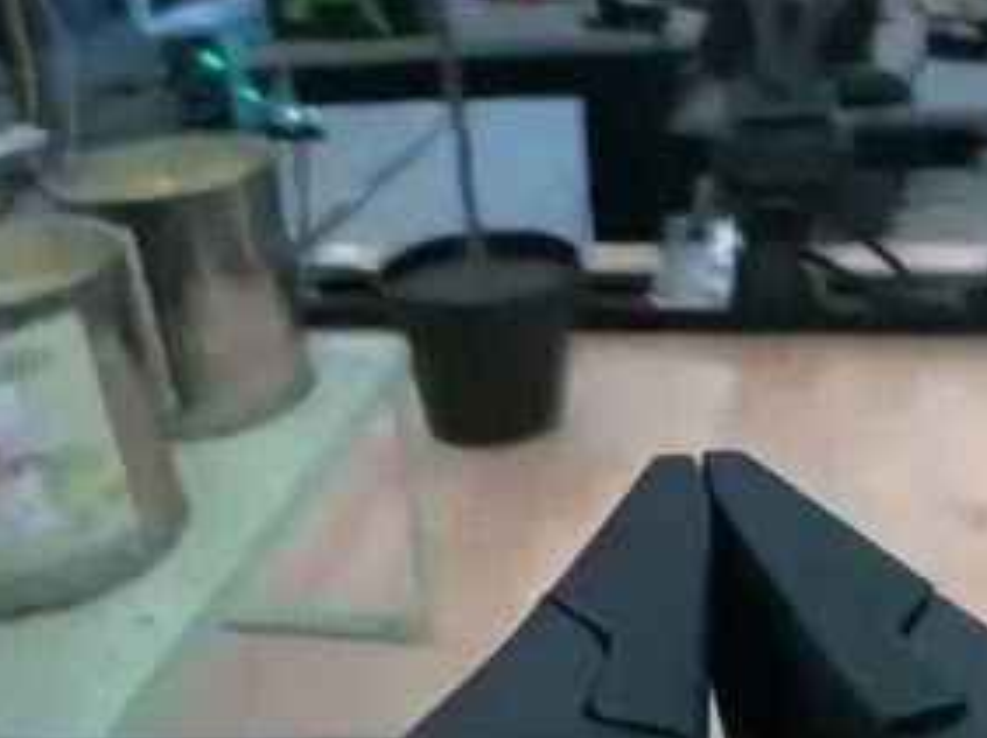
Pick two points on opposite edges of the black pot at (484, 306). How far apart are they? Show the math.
Actual span ≈ 10.6 cm
Edge pixels: (480, 261), (500, 441)
Span in the image = √((500 − 480)² + (441 − 261)²) = 181 px
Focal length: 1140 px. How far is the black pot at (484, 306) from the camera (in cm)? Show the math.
Distance from the camera = focal length × actual span / span in the image = 1140 × 10.6 / 181 = 66.8 cm
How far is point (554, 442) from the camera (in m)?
0.66
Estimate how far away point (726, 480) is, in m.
0.10
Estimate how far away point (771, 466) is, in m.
0.62
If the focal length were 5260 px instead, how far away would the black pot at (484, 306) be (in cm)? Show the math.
Distance from the camera = focal length × actual span / span in the image = 5260 × 10.6 / 181 = 308.0 cm
